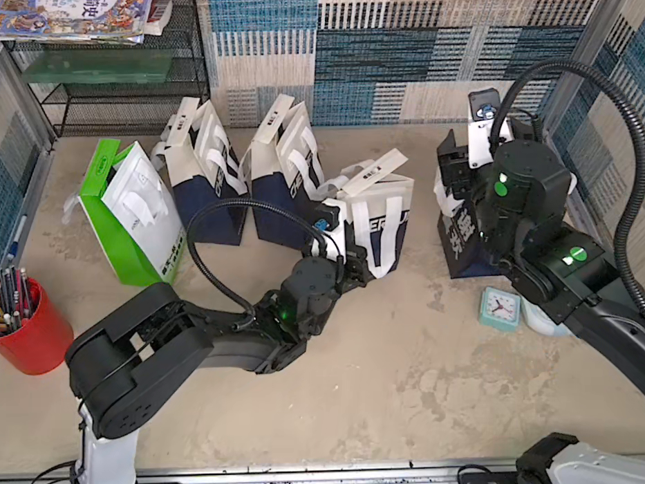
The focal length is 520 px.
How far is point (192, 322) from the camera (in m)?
0.532
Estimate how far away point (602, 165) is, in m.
1.084
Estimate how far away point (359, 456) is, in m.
0.796
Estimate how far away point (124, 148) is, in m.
0.831
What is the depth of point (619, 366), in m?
0.480
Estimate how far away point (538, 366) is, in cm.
88.1
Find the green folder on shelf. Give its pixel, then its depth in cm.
(57, 66), 100.2 cm
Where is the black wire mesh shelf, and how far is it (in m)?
(79, 109), 1.216 m
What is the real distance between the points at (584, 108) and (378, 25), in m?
0.488
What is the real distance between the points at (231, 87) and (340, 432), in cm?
73.3
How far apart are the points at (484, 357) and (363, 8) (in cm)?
68.3
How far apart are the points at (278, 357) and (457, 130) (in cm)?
79.6
